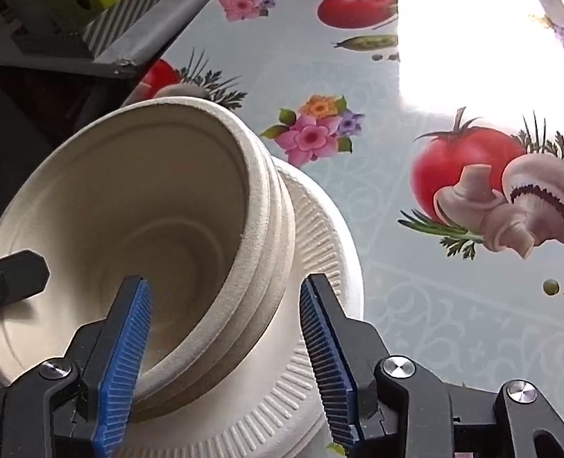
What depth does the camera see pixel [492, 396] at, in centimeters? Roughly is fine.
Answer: 8
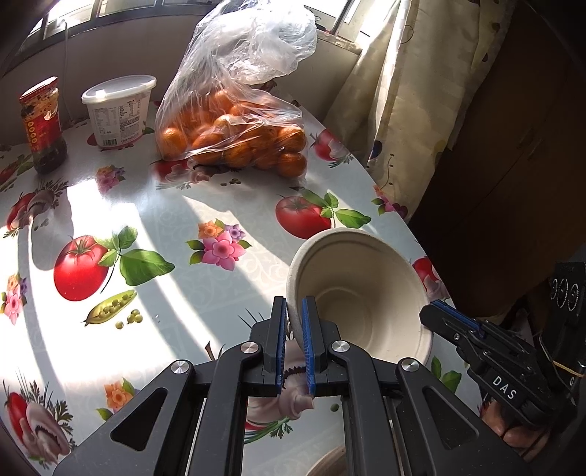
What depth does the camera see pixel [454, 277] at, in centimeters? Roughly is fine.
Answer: 79
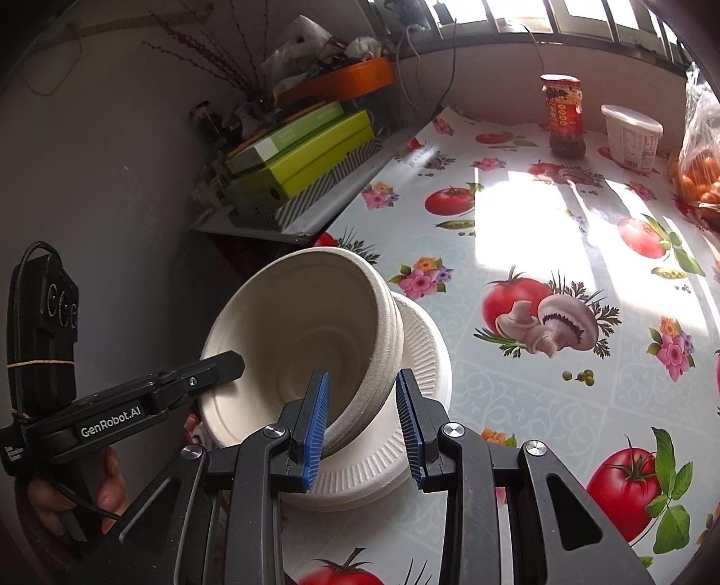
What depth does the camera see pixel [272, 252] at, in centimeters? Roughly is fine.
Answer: 99
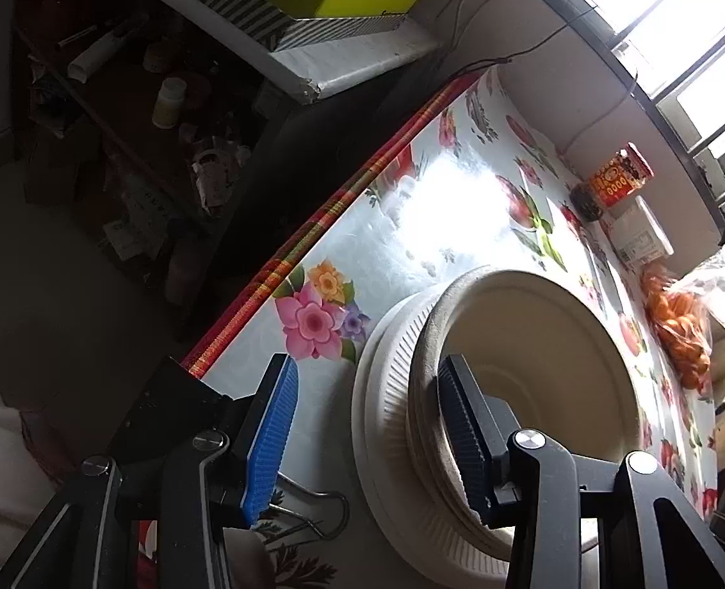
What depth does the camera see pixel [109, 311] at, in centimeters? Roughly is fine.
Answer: 68
